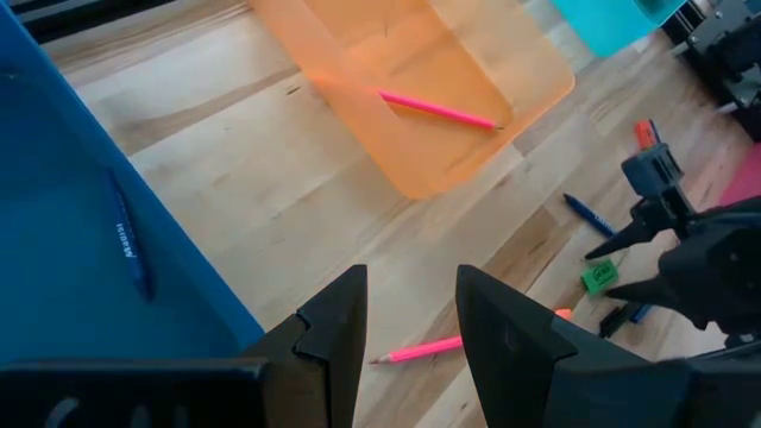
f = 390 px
**Question:** Would the blue stick at x=125, y=243 need a longer hook than the pink pencil at x=439, y=109 to pull it in to the camera? Return JSON.
**Answer:** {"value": "no"}

**Question:** From which side of the photo should a sideways-moving cover start so that the pink pencil at x=439, y=109 stays visible longer than the blue stick at x=125, y=243, left or right? Return JSON.
**Answer:** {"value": "left"}

**Question:** If a detector's box for the pink pencil at x=439, y=109 landed squarely on the blue stick at x=125, y=243, is the box displaced to the right or left of where it belongs? Return JSON.
**Answer:** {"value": "left"}

**Question:** If you rotated this photo by 180 degrees, would the blue stick at x=125, y=243 be the lower of the two, compared with the pink pencil at x=439, y=109? Return JSON.
**Answer:** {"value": "no"}

